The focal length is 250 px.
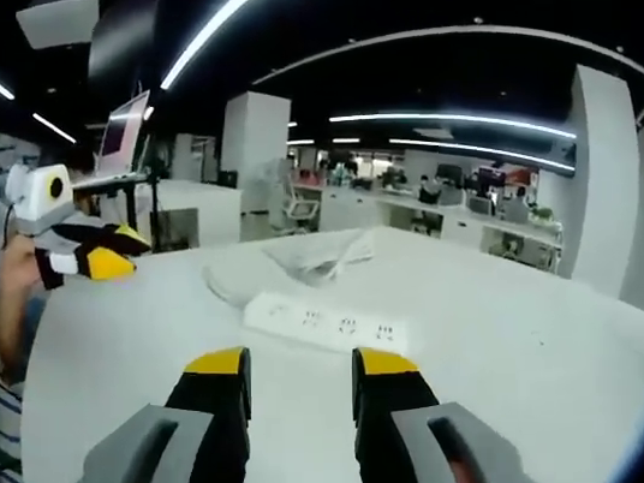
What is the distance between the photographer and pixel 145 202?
1.56 m

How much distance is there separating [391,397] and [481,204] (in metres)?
4.30

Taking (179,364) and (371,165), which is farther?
(371,165)

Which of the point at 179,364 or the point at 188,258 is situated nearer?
the point at 179,364

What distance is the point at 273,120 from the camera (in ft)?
14.70

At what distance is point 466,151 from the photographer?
4.59 meters

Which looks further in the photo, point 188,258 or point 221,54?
point 221,54

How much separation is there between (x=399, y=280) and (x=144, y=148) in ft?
4.71

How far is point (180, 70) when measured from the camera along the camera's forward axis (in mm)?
2835

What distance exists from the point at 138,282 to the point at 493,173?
533.5 cm

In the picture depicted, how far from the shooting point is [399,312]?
39.2cm

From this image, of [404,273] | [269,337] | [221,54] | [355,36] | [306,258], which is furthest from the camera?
[221,54]

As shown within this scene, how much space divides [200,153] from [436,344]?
566.8 centimetres

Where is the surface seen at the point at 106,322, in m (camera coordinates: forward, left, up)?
(0.244, 0.295, -0.114)

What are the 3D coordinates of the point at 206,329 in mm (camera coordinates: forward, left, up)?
(290, 148, -115)

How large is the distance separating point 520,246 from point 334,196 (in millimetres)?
3201

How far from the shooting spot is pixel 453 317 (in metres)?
0.38

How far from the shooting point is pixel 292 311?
31.5cm

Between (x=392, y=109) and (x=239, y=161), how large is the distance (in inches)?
124.27

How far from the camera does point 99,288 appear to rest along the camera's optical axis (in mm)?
314

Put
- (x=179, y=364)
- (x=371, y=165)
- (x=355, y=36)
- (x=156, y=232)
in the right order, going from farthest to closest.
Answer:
(x=371, y=165)
(x=355, y=36)
(x=156, y=232)
(x=179, y=364)

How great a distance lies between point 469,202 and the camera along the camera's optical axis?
11.545 feet

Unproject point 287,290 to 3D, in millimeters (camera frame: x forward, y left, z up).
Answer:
(437, 59, -85)
